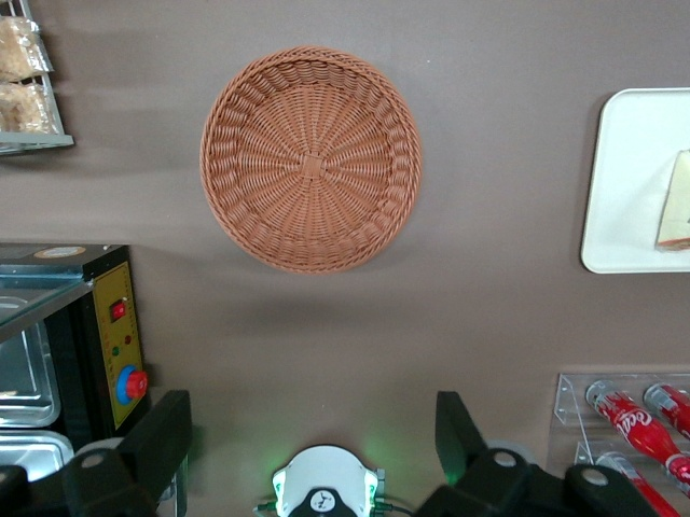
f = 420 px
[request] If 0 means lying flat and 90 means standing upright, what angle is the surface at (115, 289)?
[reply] 87°
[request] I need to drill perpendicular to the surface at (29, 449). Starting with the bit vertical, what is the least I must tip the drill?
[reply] 4°
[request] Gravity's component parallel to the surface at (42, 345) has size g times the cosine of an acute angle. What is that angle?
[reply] 60°
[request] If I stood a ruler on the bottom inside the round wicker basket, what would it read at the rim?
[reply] 43 millimetres
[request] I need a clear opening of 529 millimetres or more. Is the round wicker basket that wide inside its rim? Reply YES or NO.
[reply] NO
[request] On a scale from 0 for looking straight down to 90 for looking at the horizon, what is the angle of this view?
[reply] 16°
